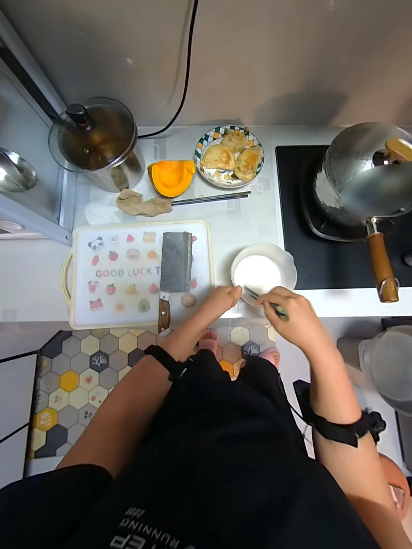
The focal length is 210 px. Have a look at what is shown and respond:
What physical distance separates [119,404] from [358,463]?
343mm

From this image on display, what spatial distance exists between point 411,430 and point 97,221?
1837 millimetres

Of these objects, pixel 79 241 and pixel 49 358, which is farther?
pixel 49 358

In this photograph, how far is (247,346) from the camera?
1264 millimetres

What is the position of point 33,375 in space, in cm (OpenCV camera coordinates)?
(-90.8, 53.2, 108.8)

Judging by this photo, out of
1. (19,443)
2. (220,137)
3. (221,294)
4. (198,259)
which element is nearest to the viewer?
(221,294)

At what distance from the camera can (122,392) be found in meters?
0.326

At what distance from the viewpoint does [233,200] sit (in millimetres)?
611

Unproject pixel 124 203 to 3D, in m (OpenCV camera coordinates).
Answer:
(-0.232, -0.201, 0.584)

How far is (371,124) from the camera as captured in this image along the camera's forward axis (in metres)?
0.437

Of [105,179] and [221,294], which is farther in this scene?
[105,179]

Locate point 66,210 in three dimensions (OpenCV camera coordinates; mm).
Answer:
(-394, -179, 580)

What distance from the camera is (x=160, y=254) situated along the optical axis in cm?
56.9

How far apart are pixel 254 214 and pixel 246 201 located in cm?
4.4

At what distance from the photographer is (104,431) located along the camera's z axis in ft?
0.926

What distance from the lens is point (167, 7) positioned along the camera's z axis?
1.867ft

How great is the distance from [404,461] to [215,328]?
4.262 feet

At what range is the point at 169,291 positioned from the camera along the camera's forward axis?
548mm

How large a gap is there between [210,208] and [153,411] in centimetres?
50.9

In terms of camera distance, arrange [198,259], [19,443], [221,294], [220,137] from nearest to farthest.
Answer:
[221,294] → [198,259] → [220,137] → [19,443]

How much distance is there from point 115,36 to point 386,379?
5.381ft

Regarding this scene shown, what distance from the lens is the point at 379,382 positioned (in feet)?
3.241
